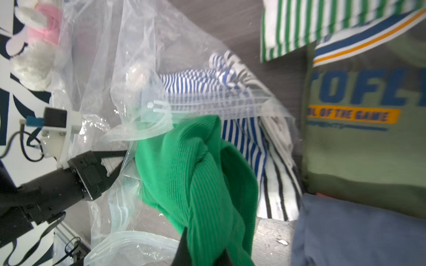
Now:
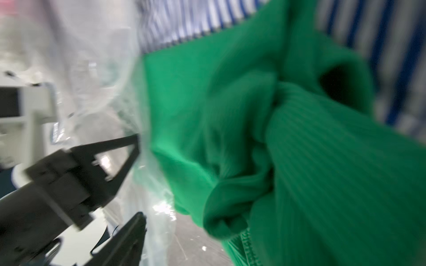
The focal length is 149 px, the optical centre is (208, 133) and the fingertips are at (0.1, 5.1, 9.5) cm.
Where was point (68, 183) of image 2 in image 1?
[92, 170]
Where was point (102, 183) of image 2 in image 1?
[105, 176]
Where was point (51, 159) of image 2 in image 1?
[86, 157]
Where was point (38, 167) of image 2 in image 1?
[79, 158]
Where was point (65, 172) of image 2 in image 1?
[91, 164]
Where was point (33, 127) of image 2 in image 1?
[70, 135]
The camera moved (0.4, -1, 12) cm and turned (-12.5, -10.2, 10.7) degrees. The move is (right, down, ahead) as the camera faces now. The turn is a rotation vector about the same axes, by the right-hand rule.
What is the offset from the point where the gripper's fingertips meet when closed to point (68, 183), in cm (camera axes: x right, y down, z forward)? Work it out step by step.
In image 1: (92, 170)
Lens distortion: small
Without the rotation = (92, 170) rotated by (12.5, 10.2, -10.7) degrees = (138, 150)
Parallax in x = 138 - 68 = 70 px
Pixels from centre = 138 - 208 = -70 px
Depth = (focal length × move right - pixels from centre × move ahead) / parallax = (149 × 0.4 - (-70) × 12) / 70 = (59.6 - (-840)) / 70 = 899.6 / 70 = 12.9 cm
Right of the camera ≈ -12.1 cm
Down from the camera ≈ 4.1 cm
From the fingertips = (right, down, depth) - fingertips = (-12.1, 4.1, 12.9) - (0.1, 5.1, 9.5) = (-12.2, -1.0, 3.4) cm
Between the fingers? no
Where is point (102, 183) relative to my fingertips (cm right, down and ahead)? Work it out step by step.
In image 1: (105, 176)
Lens distortion: small
Without the rotation = (105, 176) rotated by (12.5, 10.2, -10.7) degrees = (149, 154)
Parallax in x = 149 - 102 = 47 px
Pixels from centre = 149 - 208 = -59 px
Depth = (focal length × move right - pixels from centre × move ahead) / parallax = (149 × 0.4 - (-59) × 12) / 47 = (59.6 - (-708)) / 47 = 767.6 / 47 = 16.3 cm
Right of the camera ≈ -11.6 cm
Down from the camera ≈ 5.1 cm
From the fingertips = (right, down, depth) - fingertips = (-11.6, 5.1, 16.3) - (0.1, 5.1, 9.5) = (-11.7, 0.0, 6.8) cm
Between the fingers? no
